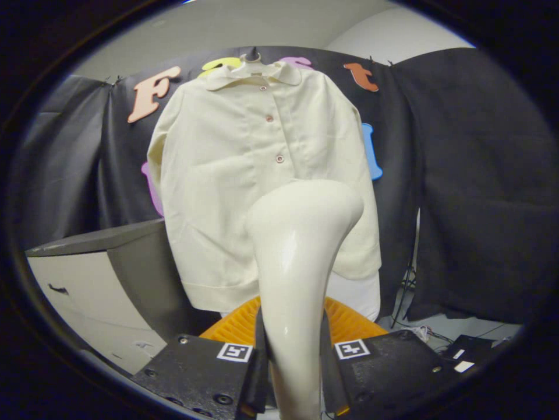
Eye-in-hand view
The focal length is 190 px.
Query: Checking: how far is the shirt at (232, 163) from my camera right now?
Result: 31.8 cm.
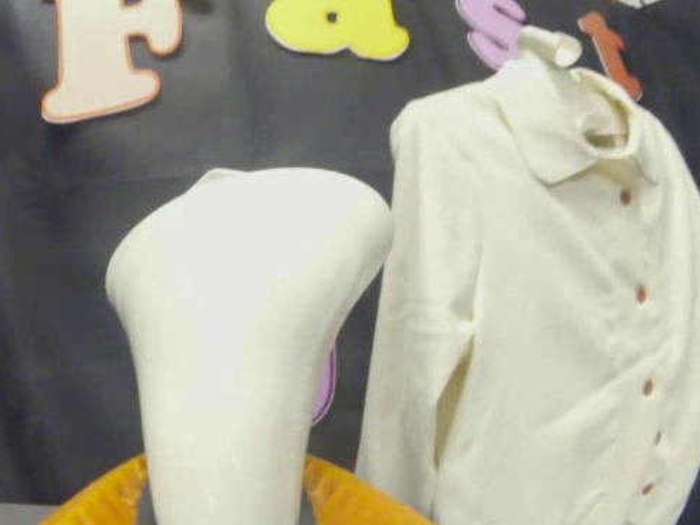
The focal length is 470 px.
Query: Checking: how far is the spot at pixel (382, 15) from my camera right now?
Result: 69.5 cm.
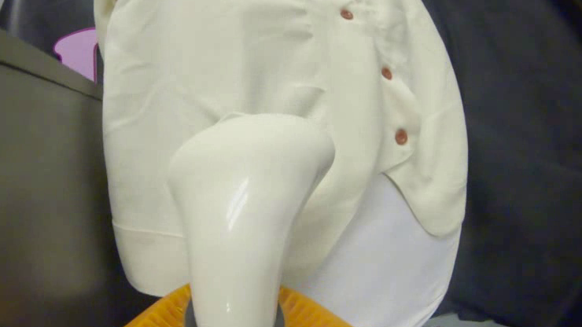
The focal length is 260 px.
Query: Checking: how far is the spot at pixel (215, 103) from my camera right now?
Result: 18.1 cm.
